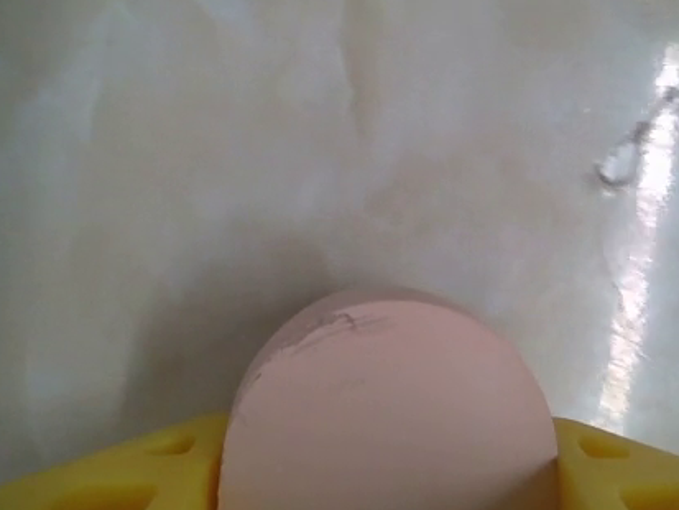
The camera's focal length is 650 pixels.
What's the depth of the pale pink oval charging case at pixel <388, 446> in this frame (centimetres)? 7.2
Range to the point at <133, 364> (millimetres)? 101
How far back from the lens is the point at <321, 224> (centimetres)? 10.2
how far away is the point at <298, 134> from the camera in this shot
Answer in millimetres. 100
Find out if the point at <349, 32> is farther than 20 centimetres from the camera no
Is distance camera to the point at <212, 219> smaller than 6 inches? yes
